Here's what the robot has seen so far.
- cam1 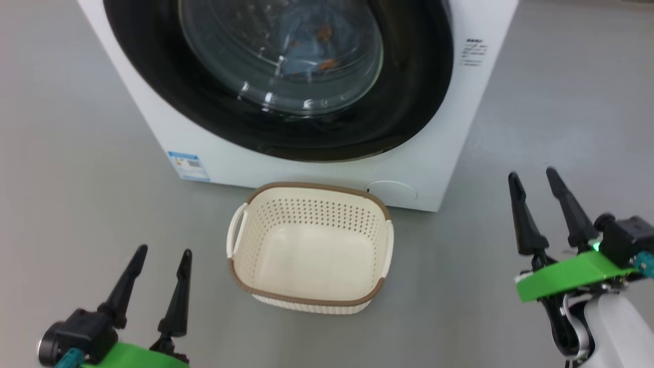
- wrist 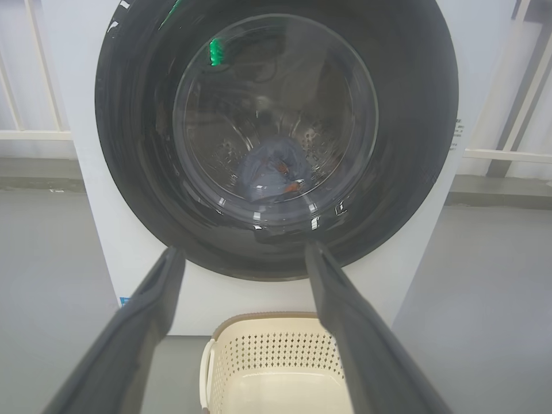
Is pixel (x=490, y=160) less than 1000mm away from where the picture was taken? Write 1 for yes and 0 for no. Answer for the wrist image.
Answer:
0
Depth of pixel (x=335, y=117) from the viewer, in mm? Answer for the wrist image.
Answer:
429mm.
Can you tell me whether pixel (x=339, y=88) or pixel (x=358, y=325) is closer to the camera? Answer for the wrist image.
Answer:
Pixel (x=358, y=325).
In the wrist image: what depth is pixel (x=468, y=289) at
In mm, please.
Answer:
853mm.
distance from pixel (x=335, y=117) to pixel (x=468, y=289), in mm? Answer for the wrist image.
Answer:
751mm.
